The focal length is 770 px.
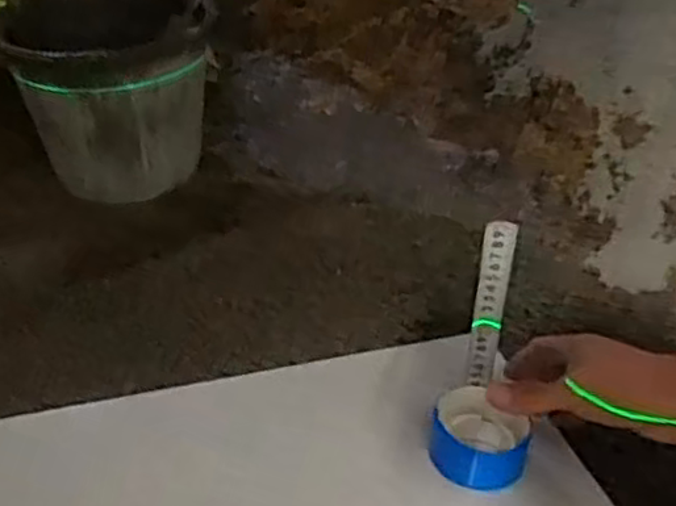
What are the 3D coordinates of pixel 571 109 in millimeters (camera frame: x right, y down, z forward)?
(302, -189, 1077)

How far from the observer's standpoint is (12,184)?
1.086 meters

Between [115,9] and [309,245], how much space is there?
20.72 inches

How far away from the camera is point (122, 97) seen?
97.1cm

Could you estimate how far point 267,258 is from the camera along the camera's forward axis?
83.6cm

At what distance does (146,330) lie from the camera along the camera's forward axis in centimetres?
73.7

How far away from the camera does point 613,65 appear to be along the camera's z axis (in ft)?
3.537

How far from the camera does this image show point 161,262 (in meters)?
0.821

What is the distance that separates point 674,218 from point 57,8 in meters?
0.893

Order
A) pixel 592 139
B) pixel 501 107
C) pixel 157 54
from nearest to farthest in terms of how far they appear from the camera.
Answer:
pixel 157 54 < pixel 592 139 < pixel 501 107

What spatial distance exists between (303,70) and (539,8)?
1.481 ft

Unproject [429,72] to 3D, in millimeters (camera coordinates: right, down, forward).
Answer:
(145, -298, 1314)

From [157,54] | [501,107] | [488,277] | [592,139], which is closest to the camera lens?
[488,277]

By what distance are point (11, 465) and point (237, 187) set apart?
24.37 inches

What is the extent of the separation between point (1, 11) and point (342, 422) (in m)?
0.795

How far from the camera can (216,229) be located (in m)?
1.064

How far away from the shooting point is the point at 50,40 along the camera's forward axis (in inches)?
44.07

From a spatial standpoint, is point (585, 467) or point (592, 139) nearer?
point (585, 467)

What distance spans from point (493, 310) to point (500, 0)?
82.9 cm

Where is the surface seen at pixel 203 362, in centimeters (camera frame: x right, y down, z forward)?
(-12.8, 10.3, 71.3)

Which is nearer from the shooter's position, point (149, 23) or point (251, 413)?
point (251, 413)

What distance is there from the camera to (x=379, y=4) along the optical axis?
1.554 meters
